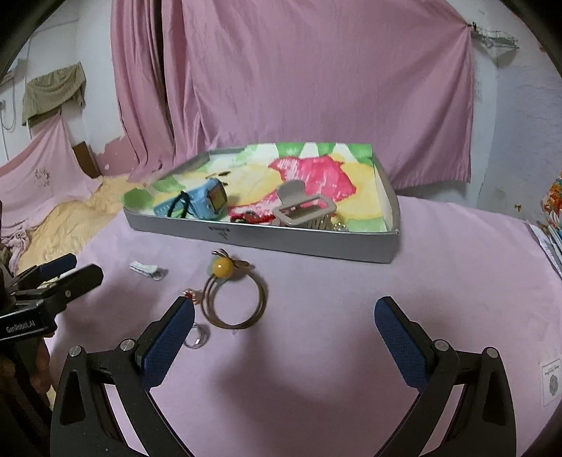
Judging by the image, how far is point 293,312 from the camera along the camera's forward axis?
15.5cm

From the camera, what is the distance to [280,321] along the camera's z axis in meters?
0.150

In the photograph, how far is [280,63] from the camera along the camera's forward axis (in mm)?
728

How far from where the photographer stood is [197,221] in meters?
0.200

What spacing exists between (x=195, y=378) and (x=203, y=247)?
13.7 cm

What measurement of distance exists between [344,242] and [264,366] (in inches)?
4.49

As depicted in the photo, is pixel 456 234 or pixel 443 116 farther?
pixel 443 116

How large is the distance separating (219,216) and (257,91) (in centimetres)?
83.9

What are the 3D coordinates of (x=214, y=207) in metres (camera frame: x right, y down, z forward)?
(-0.081, -0.035, 0.247)

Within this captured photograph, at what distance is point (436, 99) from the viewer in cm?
61.8

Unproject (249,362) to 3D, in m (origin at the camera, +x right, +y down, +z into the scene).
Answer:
(-0.022, 0.084, 0.126)

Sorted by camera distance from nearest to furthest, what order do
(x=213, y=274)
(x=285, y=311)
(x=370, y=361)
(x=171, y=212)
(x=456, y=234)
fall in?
1. (x=370, y=361)
2. (x=285, y=311)
3. (x=213, y=274)
4. (x=456, y=234)
5. (x=171, y=212)

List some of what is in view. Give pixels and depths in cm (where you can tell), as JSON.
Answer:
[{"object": "grey tray", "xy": [302, 243], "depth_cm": 18.7}, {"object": "silver ring", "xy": [200, 339]}, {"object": "pink desk", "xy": [439, 281], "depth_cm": 15.7}, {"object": "red stud", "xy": [191, 294]}, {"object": "yellow-bead hair tie", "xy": [234, 297]}]

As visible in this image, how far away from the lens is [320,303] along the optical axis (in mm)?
159

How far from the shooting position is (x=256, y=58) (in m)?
0.723

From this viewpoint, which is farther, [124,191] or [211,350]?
[124,191]

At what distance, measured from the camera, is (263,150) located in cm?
38.8

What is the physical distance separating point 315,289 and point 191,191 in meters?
0.214
